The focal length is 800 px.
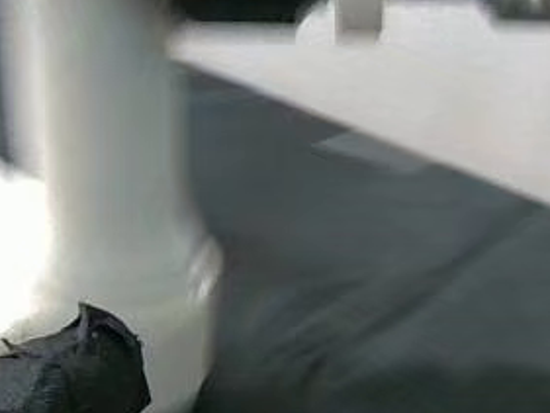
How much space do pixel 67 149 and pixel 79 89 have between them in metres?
0.02

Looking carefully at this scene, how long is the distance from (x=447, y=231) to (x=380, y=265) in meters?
0.06

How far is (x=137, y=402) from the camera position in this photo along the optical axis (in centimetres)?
10.4

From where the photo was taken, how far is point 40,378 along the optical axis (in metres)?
0.08

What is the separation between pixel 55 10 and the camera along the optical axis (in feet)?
0.58

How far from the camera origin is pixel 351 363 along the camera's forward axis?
0.29 meters

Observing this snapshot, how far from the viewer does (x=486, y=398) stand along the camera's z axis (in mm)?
279

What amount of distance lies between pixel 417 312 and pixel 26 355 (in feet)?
0.83

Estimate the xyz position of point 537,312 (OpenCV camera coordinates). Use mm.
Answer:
(114, 46, 336)

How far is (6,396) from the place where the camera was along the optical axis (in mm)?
80

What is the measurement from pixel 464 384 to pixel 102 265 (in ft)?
0.47

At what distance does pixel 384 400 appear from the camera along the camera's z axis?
0.27 metres

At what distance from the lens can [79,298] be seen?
22.2cm

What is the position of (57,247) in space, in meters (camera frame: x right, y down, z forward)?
(-0.058, 0.011, 0.219)

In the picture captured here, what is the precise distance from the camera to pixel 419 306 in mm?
331

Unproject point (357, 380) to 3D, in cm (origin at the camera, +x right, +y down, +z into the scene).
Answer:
(3.0, 6.3, 28.2)
